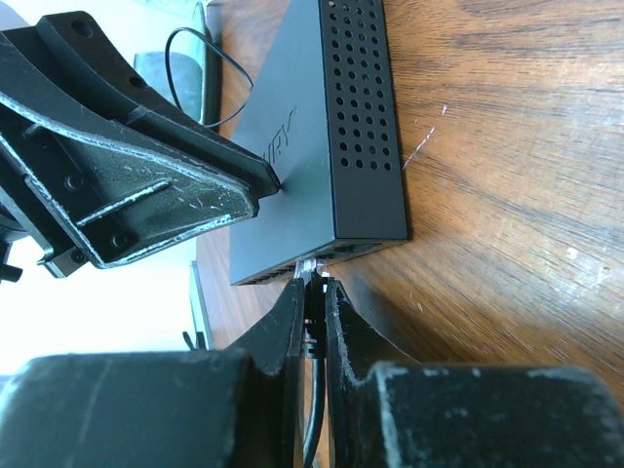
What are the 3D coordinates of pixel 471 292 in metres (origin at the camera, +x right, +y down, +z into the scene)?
(0.039, 0.013, 0.097)

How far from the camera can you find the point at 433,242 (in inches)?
4.34

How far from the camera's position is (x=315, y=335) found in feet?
0.40

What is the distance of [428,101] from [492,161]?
1.23 inches

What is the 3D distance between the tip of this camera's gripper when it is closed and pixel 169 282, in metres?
0.70

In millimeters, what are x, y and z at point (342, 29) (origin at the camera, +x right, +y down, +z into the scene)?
(7, -67, 121)

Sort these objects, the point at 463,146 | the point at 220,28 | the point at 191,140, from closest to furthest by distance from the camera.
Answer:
1. the point at 463,146
2. the point at 191,140
3. the point at 220,28

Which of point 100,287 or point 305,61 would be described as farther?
point 100,287

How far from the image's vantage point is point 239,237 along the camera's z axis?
218mm

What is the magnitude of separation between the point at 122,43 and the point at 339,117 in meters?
0.60

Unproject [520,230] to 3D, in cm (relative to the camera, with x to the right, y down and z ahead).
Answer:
(4.4, -0.2, 8.4)

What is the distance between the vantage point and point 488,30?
91mm

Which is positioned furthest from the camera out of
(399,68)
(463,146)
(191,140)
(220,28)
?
(220,28)

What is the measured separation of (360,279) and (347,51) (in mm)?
81

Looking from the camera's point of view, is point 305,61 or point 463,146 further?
point 305,61

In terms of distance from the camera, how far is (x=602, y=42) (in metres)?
0.07

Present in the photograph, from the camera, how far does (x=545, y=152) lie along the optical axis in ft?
0.26

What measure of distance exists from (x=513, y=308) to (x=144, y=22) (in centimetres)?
66.6

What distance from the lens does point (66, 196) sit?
0.16m

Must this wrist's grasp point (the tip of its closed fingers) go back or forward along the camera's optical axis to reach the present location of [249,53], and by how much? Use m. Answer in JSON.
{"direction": "forward", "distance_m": 0.166}

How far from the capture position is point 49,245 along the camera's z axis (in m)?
0.16

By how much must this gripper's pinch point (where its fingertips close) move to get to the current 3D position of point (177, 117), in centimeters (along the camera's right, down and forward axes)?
(-5.8, -6.9, 0.9)

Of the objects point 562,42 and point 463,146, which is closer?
point 562,42

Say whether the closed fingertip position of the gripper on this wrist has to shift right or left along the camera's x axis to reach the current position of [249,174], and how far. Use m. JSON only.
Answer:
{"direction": "left", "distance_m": 0.027}

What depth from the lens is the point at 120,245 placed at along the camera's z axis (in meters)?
0.17

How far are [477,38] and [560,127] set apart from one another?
35 millimetres

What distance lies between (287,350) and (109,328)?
0.83 meters
